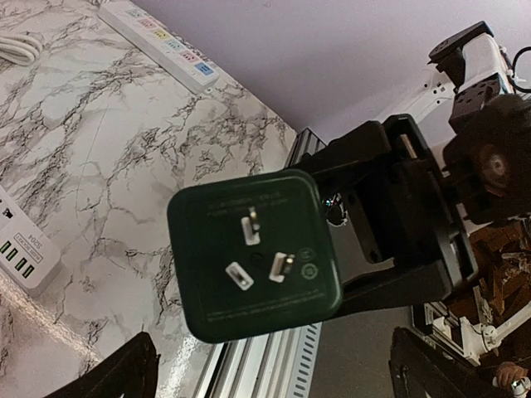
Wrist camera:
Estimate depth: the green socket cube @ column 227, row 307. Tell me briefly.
Looks like 8.7 cm.
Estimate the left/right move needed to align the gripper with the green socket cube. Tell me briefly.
Estimate: 1.5 cm left.
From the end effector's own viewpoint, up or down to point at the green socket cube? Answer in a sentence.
Go up.
